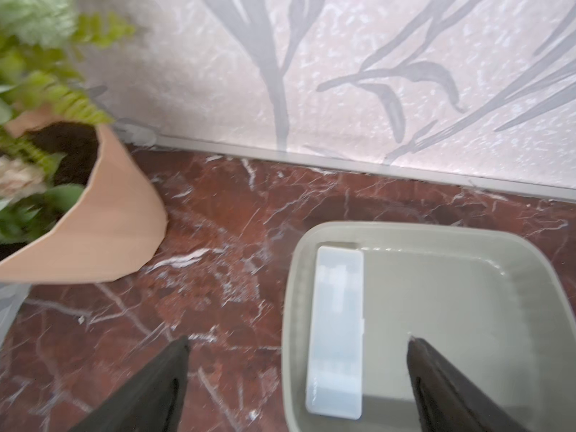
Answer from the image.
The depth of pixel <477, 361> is 324 mm.
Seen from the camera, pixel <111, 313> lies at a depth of 366 mm.
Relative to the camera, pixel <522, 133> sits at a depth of 354 mm.
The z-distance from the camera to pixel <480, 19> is 245 mm.
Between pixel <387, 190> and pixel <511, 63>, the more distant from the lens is pixel <387, 190>.
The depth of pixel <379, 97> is 343 mm.
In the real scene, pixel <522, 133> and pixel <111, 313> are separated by 665 mm, point to point.
